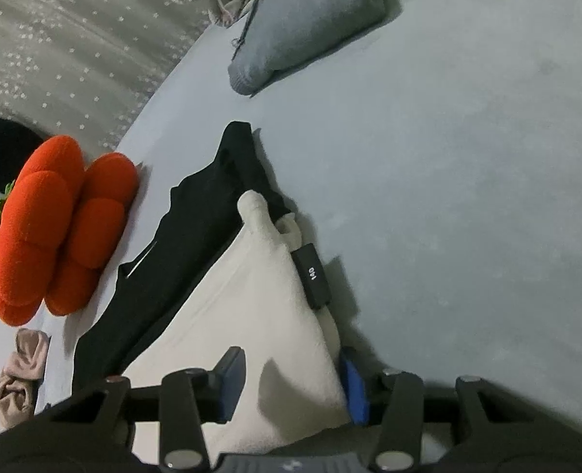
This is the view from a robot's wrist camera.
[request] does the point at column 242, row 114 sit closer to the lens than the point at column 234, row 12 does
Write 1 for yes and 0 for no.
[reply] 1
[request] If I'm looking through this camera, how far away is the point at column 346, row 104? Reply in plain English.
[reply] It's about 0.239 metres away.
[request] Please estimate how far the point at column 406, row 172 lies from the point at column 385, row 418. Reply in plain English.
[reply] 0.128 metres or so.
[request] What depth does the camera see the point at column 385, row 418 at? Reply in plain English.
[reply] 0.069 metres, roughly.
